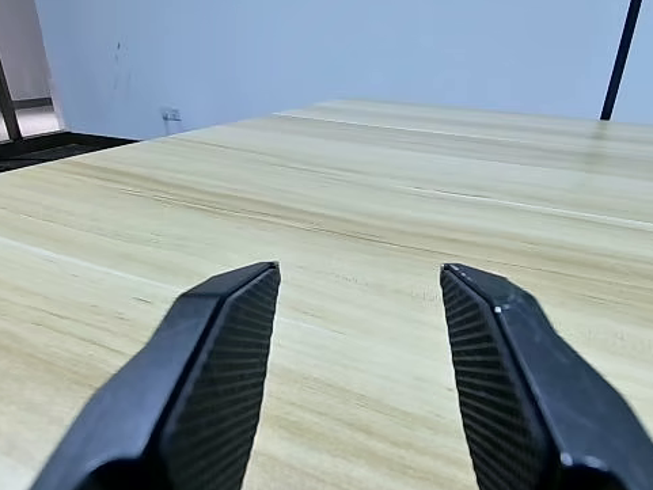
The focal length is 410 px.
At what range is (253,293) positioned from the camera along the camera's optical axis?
0.086 m

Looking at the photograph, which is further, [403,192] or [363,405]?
[403,192]

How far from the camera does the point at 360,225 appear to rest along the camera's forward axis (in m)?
0.273

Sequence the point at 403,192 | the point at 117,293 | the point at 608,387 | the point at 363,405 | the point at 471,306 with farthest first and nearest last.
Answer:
the point at 403,192, the point at 117,293, the point at 363,405, the point at 471,306, the point at 608,387

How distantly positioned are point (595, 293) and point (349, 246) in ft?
0.439

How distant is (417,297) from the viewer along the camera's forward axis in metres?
0.195

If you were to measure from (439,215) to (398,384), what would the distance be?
16.8 centimetres

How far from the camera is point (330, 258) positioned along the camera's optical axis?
234 mm

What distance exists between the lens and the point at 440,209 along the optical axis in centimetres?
29.9

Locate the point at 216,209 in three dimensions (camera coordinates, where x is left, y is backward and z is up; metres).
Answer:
(0.077, -0.304, 0.025)

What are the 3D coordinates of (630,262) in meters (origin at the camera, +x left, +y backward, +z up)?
(-0.173, -0.218, -0.010)

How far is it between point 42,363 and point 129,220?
0.457ft

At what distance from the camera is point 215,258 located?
0.239 meters

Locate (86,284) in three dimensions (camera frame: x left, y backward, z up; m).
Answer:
(0.118, -0.217, -0.020)

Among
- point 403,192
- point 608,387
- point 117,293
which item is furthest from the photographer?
point 403,192

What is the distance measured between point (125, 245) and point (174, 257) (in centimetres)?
3.5

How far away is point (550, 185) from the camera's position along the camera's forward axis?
0.350 meters

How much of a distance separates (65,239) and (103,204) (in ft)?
0.198

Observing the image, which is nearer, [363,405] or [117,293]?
[363,405]

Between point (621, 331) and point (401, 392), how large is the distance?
106 mm

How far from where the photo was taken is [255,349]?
0.287ft

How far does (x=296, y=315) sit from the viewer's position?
187 millimetres

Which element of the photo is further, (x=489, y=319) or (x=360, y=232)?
(x=360, y=232)
